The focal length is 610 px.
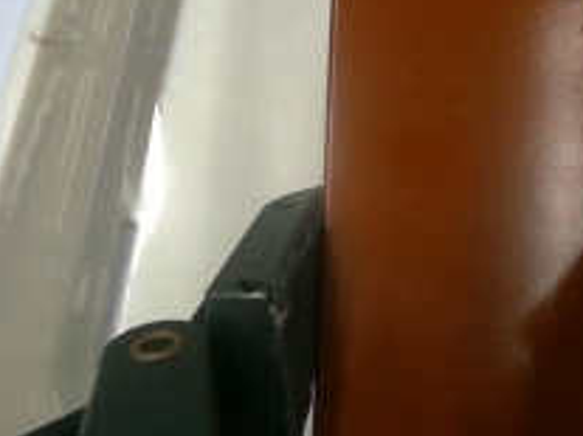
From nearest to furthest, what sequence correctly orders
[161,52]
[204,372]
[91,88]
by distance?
[204,372]
[91,88]
[161,52]

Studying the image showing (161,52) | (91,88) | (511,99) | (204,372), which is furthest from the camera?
(161,52)

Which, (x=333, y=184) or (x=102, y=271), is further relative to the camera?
(x=102, y=271)

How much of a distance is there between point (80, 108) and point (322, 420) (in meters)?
0.095

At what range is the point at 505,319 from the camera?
0.077m

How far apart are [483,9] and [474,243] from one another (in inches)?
1.42

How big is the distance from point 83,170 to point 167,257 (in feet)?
0.089

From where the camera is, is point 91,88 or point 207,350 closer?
point 207,350

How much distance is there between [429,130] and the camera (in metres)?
0.084

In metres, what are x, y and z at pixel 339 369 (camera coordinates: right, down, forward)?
(0.006, 0.019, 0.079)

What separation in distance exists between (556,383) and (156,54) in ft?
0.430

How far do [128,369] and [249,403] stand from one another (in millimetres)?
15

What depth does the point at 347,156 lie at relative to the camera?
0.085 m

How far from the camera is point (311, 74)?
168 mm

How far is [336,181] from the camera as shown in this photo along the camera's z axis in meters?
0.084

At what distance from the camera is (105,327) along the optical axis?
14.9 cm

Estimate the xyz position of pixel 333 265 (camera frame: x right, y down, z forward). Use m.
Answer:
(0.006, 0.006, 0.082)

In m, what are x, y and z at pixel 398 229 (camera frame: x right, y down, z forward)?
(0.015, 0.001, 0.081)

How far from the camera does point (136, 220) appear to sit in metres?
0.157

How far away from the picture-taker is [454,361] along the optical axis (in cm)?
7.7

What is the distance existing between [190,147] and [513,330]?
0.349ft

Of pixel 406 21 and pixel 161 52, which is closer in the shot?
pixel 406 21

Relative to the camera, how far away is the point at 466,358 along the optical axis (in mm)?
76
